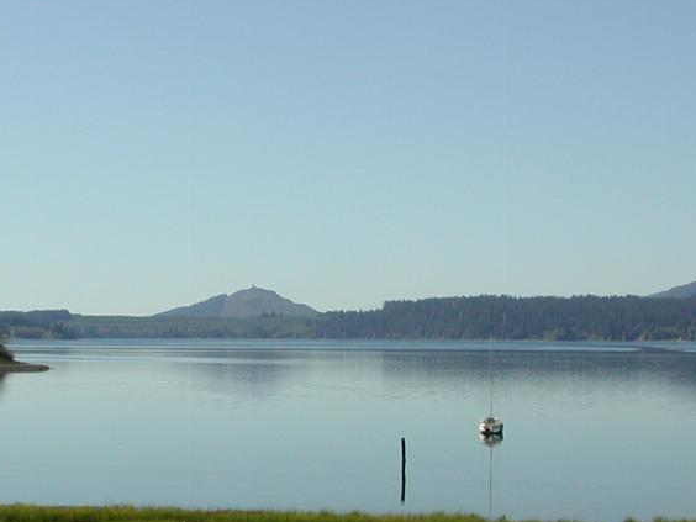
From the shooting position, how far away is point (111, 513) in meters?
37.5

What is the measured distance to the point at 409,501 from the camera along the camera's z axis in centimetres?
5024

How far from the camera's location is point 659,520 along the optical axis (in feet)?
118

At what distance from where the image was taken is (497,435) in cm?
7562
